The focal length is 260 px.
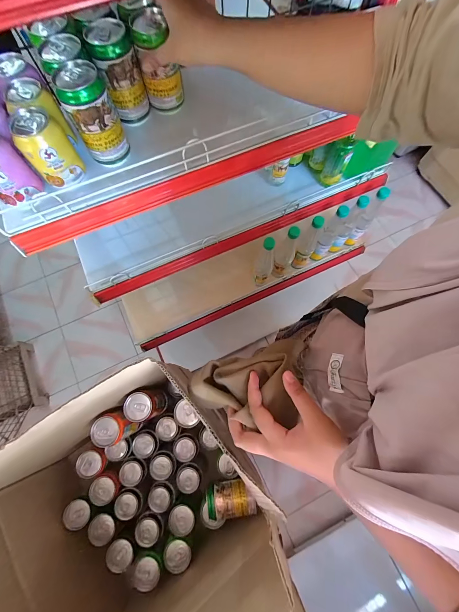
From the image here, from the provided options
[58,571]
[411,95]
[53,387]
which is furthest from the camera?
[53,387]

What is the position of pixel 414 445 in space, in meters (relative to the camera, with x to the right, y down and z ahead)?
(0.128, 0.096, 0.179)

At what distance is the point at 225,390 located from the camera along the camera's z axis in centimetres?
33.7

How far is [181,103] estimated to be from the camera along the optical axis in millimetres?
466

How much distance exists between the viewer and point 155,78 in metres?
0.41

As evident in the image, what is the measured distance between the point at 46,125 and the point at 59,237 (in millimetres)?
155

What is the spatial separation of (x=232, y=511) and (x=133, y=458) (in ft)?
0.86

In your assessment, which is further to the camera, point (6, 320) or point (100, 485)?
point (6, 320)

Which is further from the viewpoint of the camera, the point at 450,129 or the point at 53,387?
the point at 53,387

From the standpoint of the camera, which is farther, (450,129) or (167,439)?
(167,439)

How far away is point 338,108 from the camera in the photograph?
0.34 metres

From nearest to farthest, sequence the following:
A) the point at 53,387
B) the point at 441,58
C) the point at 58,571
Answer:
the point at 441,58
the point at 58,571
the point at 53,387

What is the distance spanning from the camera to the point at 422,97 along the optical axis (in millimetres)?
246

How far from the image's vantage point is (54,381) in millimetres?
1194

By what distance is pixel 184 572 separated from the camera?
55.4cm

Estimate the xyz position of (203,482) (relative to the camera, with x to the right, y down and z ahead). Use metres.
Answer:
(-0.071, 0.489, 0.717)

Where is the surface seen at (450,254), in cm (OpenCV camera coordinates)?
(14.8, -3.4, 17.4)

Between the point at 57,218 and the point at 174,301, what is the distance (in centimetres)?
50.5

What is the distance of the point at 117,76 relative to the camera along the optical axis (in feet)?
1.27

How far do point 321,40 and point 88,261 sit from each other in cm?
59.9

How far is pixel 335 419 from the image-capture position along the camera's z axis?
336 millimetres

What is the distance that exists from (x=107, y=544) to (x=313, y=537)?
32.49 inches

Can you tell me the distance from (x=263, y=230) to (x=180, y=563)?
80.1cm
